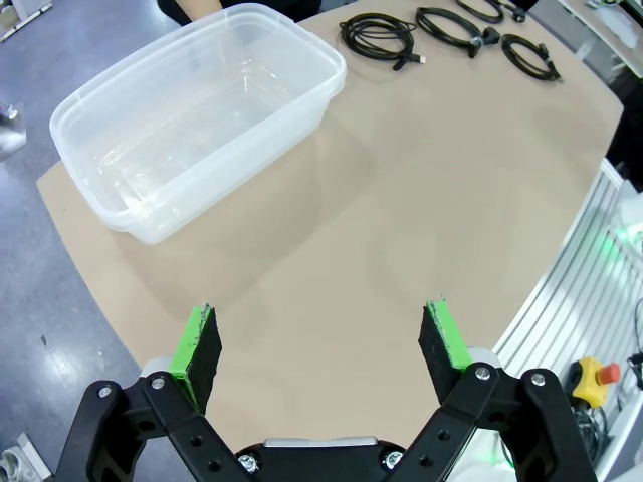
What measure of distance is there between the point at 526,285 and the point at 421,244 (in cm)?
17.2

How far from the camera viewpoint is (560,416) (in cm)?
7.5

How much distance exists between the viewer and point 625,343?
612mm

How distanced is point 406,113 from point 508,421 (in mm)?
519

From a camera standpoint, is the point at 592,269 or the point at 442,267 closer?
the point at 442,267

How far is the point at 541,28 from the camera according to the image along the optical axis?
75.6cm

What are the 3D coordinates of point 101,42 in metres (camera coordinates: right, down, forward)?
(-1.343, -1.253, 1.695)

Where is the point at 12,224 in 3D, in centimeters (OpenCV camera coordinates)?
(-143.7, -10.5, 125.8)

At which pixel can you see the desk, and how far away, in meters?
(422, 201), 0.481 meters

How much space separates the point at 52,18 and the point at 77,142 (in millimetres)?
2707

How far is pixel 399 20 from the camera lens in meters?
0.60

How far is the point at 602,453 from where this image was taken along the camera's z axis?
1.609ft

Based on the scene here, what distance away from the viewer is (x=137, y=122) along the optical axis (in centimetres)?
43.8

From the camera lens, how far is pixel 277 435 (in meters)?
0.35

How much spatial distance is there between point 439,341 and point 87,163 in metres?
0.45

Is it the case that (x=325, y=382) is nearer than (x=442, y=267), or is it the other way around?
(x=325, y=382)

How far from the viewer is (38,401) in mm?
1029

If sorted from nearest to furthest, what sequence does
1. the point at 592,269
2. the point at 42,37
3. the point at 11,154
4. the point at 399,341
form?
the point at 399,341
the point at 592,269
the point at 11,154
the point at 42,37
